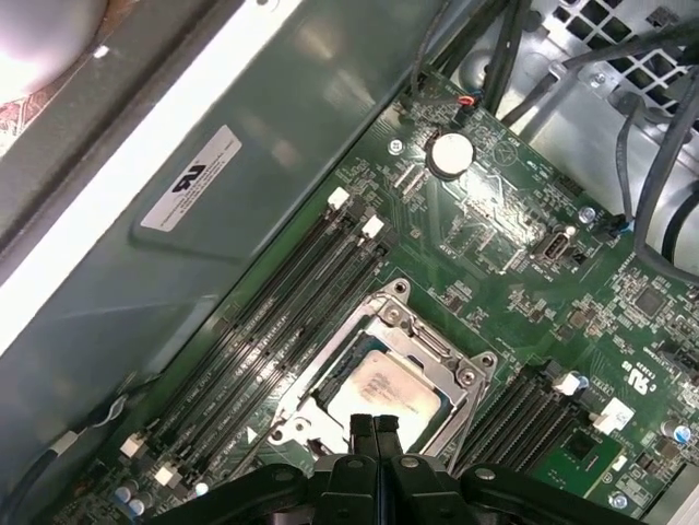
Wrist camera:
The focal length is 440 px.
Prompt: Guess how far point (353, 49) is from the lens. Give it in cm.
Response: 13.4 cm

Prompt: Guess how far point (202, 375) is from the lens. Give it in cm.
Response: 21.1 cm

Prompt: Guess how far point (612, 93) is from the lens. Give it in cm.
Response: 22.8 cm

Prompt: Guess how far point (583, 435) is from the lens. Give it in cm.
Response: 19.6 cm

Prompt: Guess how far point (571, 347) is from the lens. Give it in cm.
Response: 21.3 cm

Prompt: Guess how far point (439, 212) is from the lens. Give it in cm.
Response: 21.5 cm

